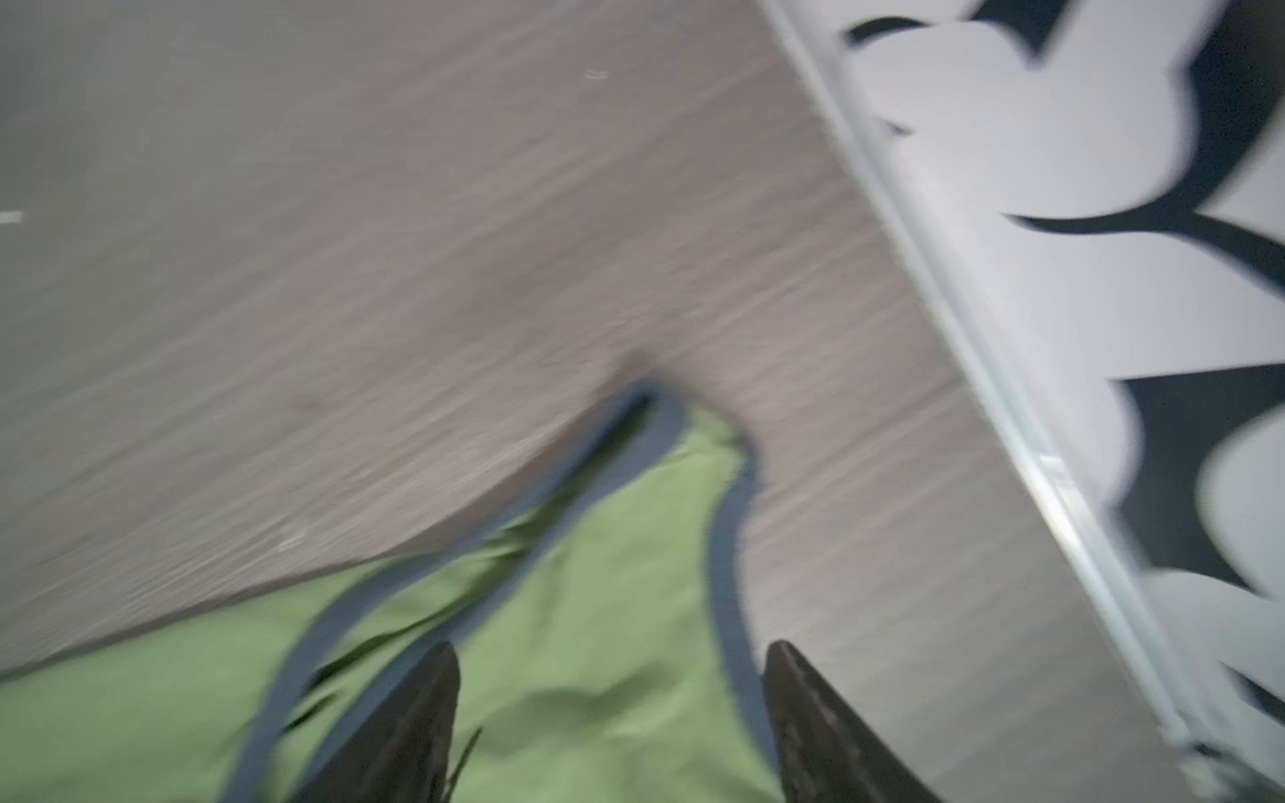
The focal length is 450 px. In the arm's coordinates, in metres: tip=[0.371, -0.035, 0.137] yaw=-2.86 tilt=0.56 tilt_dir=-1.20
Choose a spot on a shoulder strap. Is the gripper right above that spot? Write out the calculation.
Shoulder strap: pixel (627, 528)
Where the gripper would land: (644, 541)
Gap right in the picture: about -0.008 m
Gap up in the picture: about 0.007 m
Picture right, in the arm's axes = (cos(yaw), sin(yaw)) = (cos(-2.86), sin(-2.86)) = (-0.961, -0.278)
Picture up, in the arm's axes = (-sin(yaw), cos(yaw)) = (0.278, -0.961)
Move = gap right * picture right + gap up * picture up = -0.008 * (-0.961, -0.278) + 0.007 * (0.278, -0.961) = (0.010, -0.005) m
Target = tip + move = (0.371, -0.035) + (0.010, -0.005) = (0.381, -0.040) m
Length of the move = sqrt(0.010^2 + (-0.005)^2) = 0.011 m
Lined up (within 0.02 m)? 0.011 < 0.02, so yes
